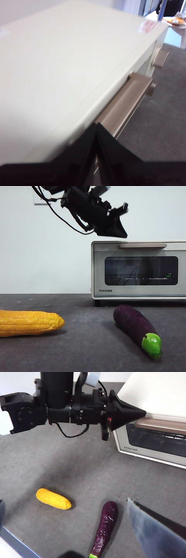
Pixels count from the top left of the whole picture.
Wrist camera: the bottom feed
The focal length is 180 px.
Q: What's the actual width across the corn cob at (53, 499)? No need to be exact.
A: 4 cm
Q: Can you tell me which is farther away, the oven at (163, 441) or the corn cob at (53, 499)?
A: the corn cob
